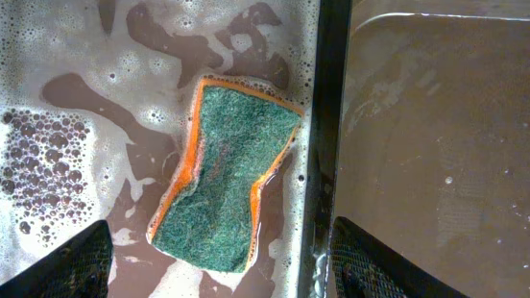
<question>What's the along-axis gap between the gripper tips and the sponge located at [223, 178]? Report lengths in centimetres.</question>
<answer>5.8</answer>
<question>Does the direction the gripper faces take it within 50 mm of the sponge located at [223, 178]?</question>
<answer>yep</answer>
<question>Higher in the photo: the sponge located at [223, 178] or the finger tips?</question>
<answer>the sponge located at [223, 178]</answer>
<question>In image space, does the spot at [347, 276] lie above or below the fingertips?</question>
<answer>below</answer>
